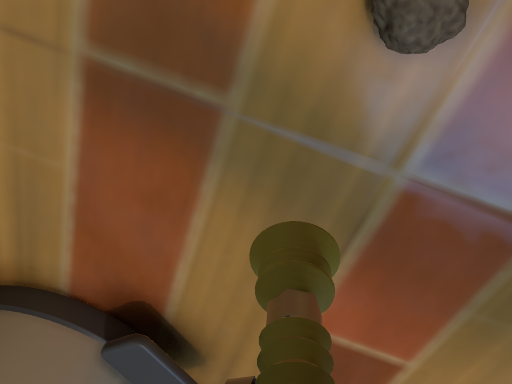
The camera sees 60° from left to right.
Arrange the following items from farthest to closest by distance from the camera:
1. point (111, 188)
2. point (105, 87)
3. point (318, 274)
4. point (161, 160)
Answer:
point (111, 188), point (161, 160), point (105, 87), point (318, 274)

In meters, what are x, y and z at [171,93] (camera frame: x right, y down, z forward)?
(-0.049, -0.057, 0.257)

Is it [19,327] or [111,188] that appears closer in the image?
[111,188]

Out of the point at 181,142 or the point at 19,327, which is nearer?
the point at 181,142

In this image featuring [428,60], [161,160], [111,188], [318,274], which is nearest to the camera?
[318,274]

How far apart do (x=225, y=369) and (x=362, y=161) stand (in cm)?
25.4

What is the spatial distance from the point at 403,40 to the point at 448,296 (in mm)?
193

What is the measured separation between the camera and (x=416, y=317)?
12.89 inches

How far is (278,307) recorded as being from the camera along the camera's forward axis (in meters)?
0.102

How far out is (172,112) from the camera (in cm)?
26.4

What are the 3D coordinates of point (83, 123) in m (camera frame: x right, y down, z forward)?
(-0.108, -0.043, 0.280)

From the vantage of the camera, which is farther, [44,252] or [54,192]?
[44,252]

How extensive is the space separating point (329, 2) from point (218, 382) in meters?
0.355

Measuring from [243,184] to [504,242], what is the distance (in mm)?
165

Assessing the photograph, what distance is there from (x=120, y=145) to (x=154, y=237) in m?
0.078

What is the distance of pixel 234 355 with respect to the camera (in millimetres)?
397

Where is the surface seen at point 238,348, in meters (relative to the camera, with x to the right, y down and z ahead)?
(-0.015, 0.137, 0.390)

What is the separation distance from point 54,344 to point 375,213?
270 millimetres

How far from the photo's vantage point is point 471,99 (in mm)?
228

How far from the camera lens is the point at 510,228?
0.880 ft

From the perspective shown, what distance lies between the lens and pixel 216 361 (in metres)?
0.408

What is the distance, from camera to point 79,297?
38.9 centimetres

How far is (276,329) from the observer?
95 mm
